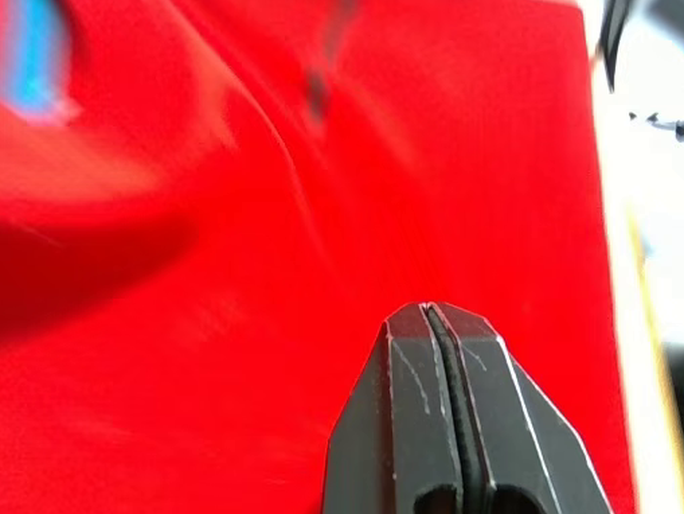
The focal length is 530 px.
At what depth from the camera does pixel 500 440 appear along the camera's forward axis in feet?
0.192

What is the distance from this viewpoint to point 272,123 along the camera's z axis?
146 millimetres

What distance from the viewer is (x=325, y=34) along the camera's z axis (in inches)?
6.55

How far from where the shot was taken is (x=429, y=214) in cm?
14.0

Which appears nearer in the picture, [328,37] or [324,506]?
[324,506]

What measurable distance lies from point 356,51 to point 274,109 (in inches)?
1.42

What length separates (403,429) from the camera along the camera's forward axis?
0.060 metres

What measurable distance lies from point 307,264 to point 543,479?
0.260 ft

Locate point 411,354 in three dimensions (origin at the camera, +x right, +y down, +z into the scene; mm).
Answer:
(9, 13, 70)

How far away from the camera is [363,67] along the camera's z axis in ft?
0.534

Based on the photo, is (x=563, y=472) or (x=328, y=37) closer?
(x=563, y=472)

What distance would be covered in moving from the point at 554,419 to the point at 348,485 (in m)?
0.026

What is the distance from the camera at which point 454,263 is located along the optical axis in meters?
0.132

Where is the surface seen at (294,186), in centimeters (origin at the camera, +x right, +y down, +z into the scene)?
(-1.2, -1.8, 13.7)

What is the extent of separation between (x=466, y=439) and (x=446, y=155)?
10.5 cm

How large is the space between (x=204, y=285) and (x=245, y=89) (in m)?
0.064

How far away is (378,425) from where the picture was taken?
0.062 meters

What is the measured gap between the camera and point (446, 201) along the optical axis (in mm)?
143

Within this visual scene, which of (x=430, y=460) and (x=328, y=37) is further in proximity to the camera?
(x=328, y=37)

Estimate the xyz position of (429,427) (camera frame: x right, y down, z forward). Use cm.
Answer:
(1.0, 2.0, 6.0)
